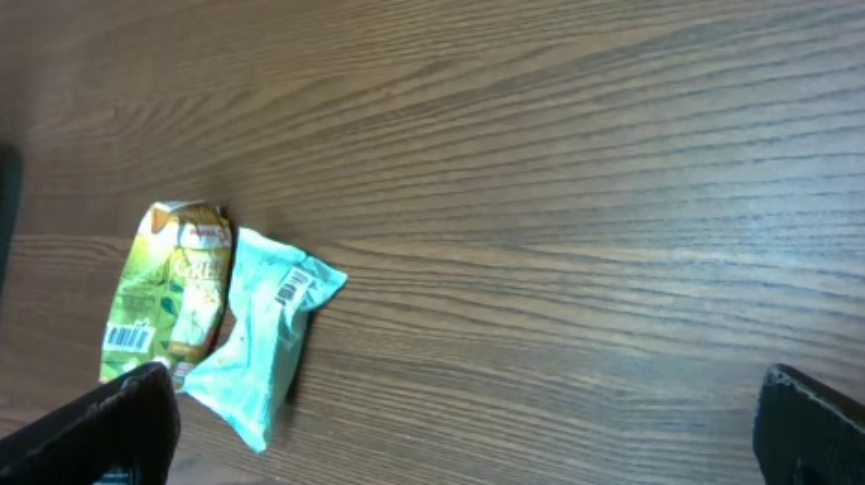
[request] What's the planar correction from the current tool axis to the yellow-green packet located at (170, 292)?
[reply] To center the yellow-green packet located at (170, 292) on the tool axis, the gripper moves 209 millimeters left and 176 millimeters down.
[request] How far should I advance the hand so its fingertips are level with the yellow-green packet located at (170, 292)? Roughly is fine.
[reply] Something like 278 millimeters.
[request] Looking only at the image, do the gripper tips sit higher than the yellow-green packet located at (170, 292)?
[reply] No.
